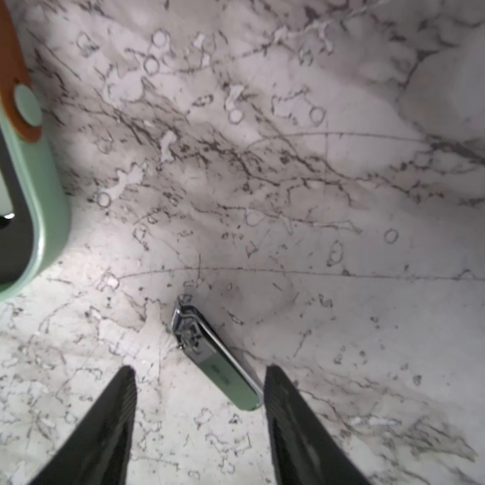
How long is the loose clipper from one end to the other?
A) 1.1 in
B) 2.2 in
B
Work out how far the loose clipper is from the camera's viewpoint.
A) 8.5 in
B) 4.4 in
B
